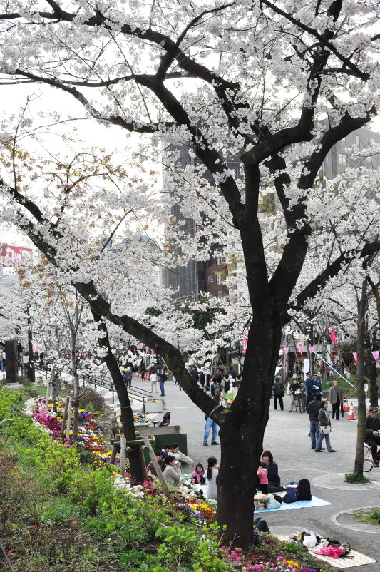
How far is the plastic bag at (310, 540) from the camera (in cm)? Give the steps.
Opposite edges: (310, 531), (310, 548)
Physical size ≈ 27.6 cm
Apparent size = 548 − 531 = 17 px
Focal length ≈ 590 px
Depth = focal length × physical size ÷ apparent size = 590 × 27.6 ÷ 17 = 957.9 cm
